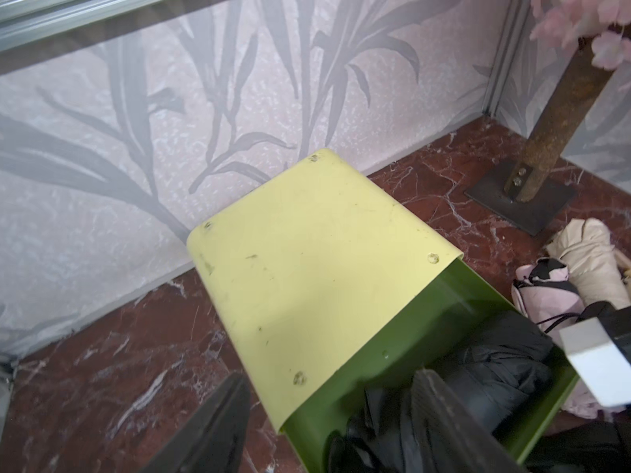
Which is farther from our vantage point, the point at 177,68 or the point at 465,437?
the point at 177,68

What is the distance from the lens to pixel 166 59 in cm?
36.7

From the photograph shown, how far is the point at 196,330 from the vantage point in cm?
47.4

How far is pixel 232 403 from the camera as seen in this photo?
8.1cm

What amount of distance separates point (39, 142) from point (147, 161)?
0.117 meters

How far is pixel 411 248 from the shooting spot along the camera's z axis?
22.6 centimetres

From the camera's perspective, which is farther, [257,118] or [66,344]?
[66,344]

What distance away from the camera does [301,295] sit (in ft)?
0.724

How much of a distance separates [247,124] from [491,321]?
443 mm

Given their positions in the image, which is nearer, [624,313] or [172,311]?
[624,313]

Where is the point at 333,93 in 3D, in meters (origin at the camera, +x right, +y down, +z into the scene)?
(0.035, -0.253, 0.499)

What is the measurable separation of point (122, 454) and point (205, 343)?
161mm

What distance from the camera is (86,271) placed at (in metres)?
0.503

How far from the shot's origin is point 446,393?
0.077 m

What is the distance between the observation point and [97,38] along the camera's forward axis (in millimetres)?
329

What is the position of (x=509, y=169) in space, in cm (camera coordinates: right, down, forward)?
(41.1, -13.2, 53.5)

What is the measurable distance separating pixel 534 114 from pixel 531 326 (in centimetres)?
65.2

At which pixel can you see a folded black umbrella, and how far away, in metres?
(498, 359), 0.185 metres
